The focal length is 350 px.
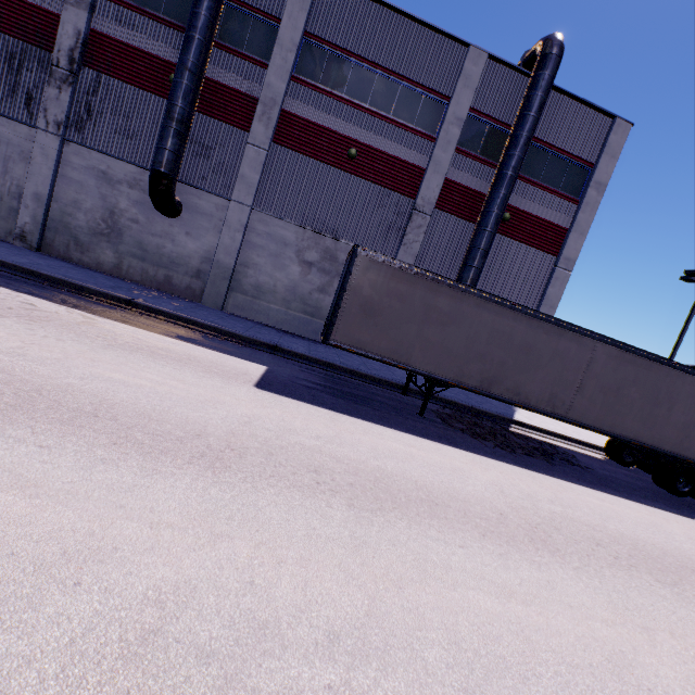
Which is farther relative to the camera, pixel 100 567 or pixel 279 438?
pixel 279 438

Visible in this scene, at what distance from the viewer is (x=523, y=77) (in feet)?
53.4

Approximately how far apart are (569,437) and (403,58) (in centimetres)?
1795

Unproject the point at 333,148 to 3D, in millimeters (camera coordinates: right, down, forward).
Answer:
(-619, -9090, 15852)

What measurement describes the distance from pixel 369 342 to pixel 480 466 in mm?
4186

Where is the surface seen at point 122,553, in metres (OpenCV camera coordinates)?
(-1.81, 1.65, 2.79)

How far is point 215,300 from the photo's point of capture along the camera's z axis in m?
16.1

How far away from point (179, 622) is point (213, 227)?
633 inches

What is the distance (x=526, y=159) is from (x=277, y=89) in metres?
12.1

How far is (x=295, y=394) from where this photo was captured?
839 cm

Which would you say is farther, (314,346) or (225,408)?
(314,346)

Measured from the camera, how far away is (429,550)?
4168 millimetres

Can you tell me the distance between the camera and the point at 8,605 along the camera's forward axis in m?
2.18

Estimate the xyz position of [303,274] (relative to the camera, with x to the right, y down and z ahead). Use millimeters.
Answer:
(-2100, -3500, 16594)

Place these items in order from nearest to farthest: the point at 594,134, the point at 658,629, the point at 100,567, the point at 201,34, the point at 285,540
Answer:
1. the point at 100,567
2. the point at 285,540
3. the point at 658,629
4. the point at 201,34
5. the point at 594,134

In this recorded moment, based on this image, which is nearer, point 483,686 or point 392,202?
point 483,686

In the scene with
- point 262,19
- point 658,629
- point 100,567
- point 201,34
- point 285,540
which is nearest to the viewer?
point 100,567

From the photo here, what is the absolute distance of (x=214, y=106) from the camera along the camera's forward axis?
15055mm

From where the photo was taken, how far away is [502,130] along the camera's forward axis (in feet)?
54.6

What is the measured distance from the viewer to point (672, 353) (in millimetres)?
19391

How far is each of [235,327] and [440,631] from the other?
11730 millimetres

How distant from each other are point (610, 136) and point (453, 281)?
14.8 meters

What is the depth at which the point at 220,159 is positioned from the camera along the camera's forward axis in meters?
15.4
